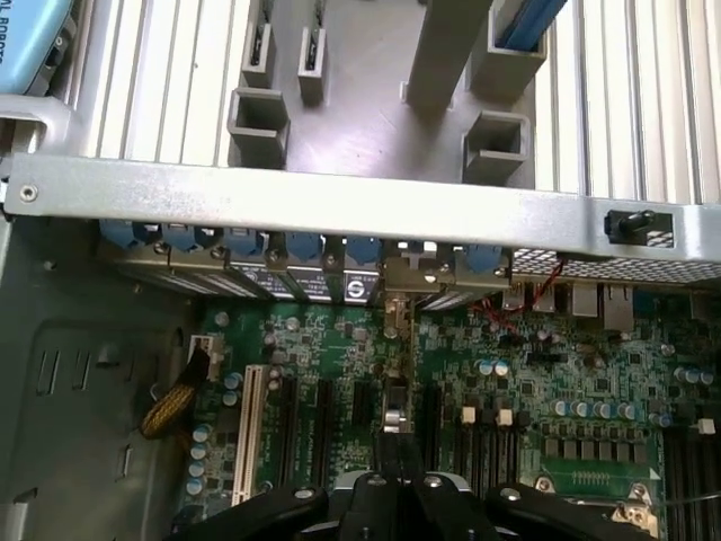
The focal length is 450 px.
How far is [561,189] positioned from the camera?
12.16 inches

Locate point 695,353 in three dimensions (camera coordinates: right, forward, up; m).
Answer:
(0.207, 0.269, -0.048)

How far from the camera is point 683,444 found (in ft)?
0.839

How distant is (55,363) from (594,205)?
0.564ft

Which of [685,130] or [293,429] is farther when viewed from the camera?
[685,130]

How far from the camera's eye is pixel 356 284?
0.190 m

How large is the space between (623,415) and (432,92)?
9.16 inches

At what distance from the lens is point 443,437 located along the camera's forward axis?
0.840 ft

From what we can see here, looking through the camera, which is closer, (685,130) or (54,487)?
(54,487)

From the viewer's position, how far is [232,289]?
8.72 inches

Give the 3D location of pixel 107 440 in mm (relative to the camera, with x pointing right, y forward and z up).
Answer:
(-102, 177, -66)

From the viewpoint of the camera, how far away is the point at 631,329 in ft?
0.788

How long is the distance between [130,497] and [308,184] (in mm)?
174

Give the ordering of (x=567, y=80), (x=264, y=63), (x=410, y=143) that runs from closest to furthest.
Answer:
1. (x=264, y=63)
2. (x=410, y=143)
3. (x=567, y=80)

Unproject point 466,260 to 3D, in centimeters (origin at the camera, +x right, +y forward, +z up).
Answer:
(3.7, 15.2, 0.5)

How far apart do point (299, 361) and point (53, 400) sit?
0.443ft

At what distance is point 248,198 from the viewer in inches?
4.65

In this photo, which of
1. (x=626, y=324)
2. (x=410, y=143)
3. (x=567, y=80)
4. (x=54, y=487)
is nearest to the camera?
(x=54, y=487)

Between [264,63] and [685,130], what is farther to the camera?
[685,130]

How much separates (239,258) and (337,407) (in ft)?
0.431

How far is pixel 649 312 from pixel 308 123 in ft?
0.820

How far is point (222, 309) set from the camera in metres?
0.265

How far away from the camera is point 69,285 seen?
0.145m
